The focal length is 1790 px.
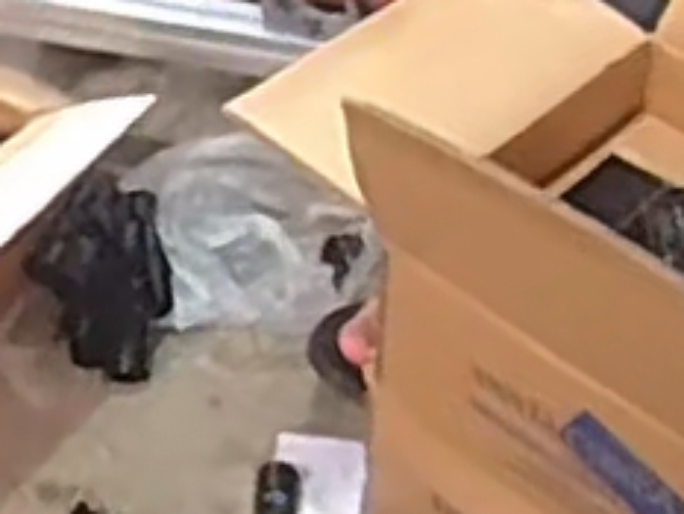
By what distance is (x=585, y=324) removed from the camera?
0.922 meters

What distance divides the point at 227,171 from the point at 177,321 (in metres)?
0.146

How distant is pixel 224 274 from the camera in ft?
4.424

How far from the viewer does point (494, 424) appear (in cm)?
104.6

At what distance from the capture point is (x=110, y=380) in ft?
4.258

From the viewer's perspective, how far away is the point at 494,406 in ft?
3.400

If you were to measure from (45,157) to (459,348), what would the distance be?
1.213ft

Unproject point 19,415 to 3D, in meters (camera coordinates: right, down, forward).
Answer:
(-0.230, 0.113, 1.280)

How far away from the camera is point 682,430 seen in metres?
0.913

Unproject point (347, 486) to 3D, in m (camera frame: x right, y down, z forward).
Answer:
(0.004, 0.158, 1.234)

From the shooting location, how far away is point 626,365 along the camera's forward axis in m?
0.921

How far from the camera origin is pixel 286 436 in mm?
1263

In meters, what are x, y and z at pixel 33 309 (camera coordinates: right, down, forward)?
(-0.228, 0.039, 1.333)

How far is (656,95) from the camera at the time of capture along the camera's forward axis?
1.186 metres
